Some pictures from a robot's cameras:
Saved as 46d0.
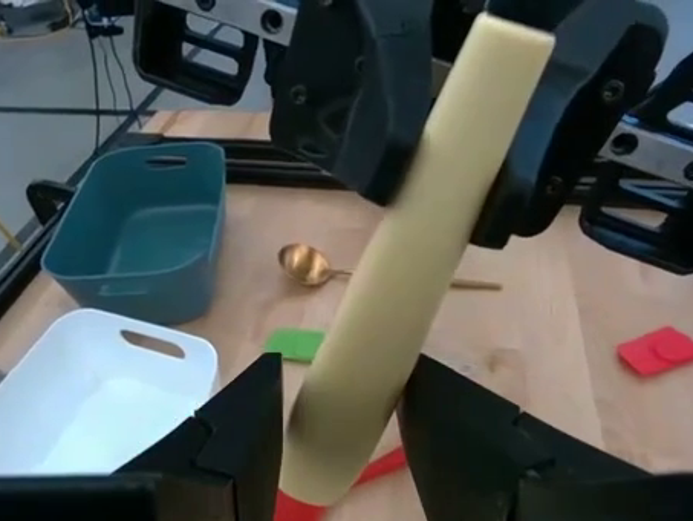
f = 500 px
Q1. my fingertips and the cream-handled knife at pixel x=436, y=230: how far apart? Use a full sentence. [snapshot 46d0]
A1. The gap from the gripper tips to the cream-handled knife at pixel x=436, y=230 is around 46 millimetres.

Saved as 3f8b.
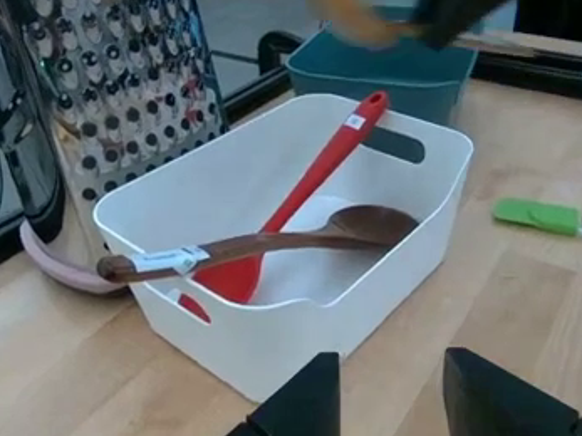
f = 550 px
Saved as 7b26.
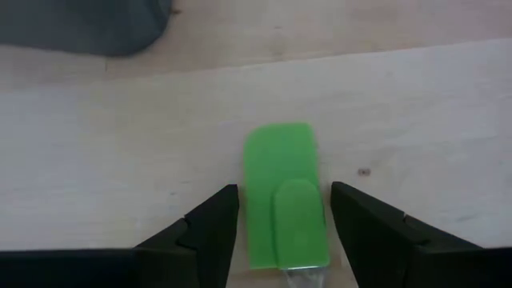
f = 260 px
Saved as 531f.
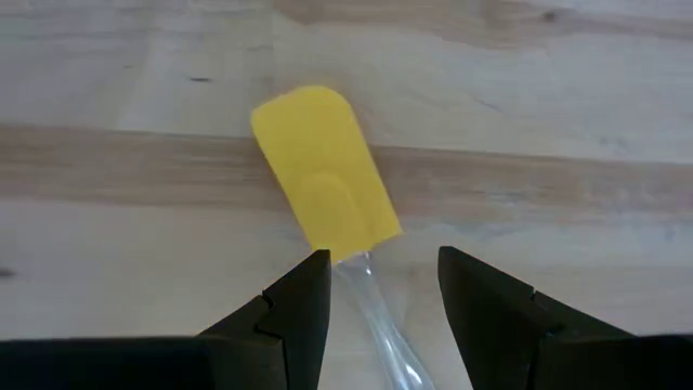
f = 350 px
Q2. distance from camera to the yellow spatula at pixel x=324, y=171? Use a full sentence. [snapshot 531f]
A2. The yellow spatula at pixel x=324, y=171 appears at a camera distance of 119 millimetres.

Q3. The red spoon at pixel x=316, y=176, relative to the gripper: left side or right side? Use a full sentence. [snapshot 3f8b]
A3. For alignment with the red spoon at pixel x=316, y=176, the direction of travel is left.

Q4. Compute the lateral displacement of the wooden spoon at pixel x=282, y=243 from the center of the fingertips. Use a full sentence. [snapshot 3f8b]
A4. To be in line with the wooden spoon at pixel x=282, y=243, the fingertips should slide 41 millimetres left.

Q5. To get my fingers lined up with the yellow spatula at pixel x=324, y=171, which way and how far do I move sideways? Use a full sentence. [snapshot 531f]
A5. To line the gripper up with the yellow spatula at pixel x=324, y=171, it needs to move 19 millimetres left.

